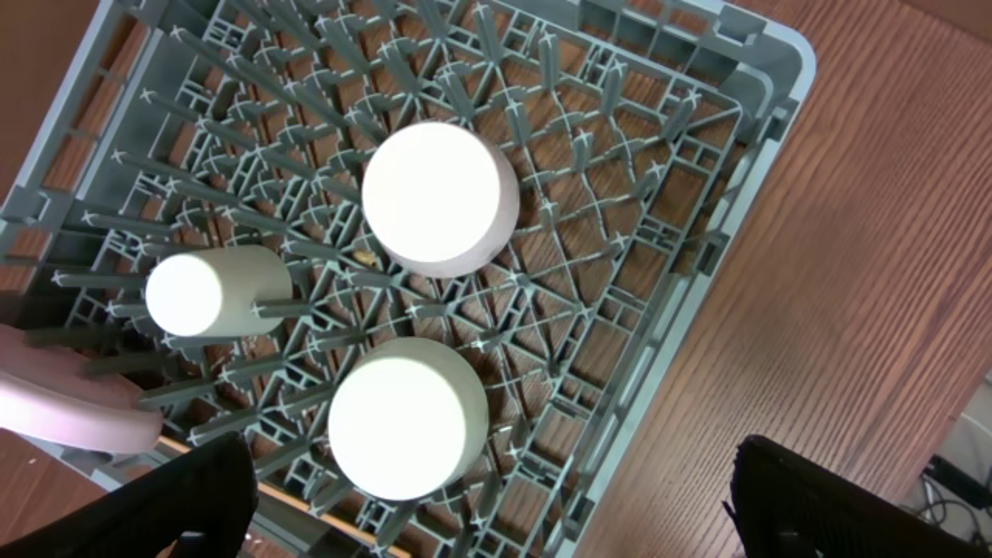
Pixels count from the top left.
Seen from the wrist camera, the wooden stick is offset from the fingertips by 16.9 centimeters left.
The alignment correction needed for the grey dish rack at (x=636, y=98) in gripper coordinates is 11.8 centimeters right and 3.3 centimeters up.
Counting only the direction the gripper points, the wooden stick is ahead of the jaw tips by 22.8 centimeters.
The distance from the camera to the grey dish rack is 41.9 centimeters.
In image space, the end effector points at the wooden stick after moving down.
